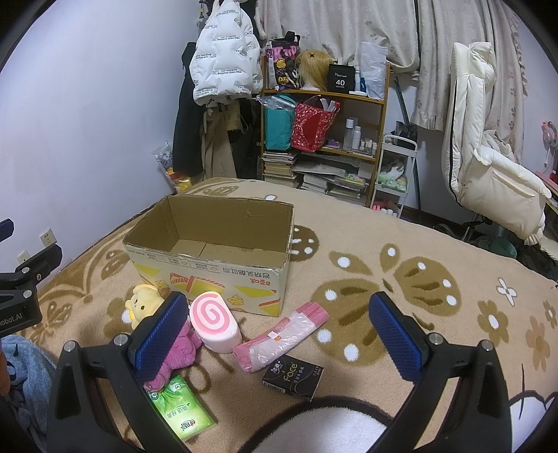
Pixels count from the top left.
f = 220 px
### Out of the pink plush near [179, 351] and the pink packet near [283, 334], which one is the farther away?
the pink packet

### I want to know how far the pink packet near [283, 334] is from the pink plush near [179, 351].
~13.6 cm

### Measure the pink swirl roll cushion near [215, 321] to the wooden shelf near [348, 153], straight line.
~110.3 cm

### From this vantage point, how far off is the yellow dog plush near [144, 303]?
~25.2 cm

